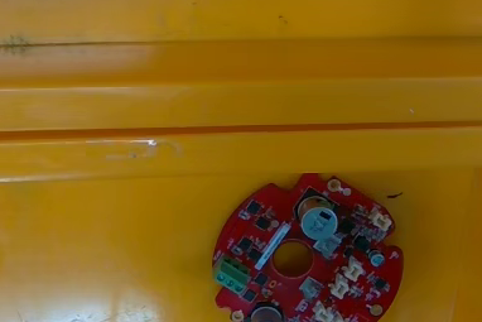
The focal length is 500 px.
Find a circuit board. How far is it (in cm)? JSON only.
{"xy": [351, 275], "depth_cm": 24.0}
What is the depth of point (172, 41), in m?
0.217
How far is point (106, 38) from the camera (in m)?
0.216
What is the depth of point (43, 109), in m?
0.160
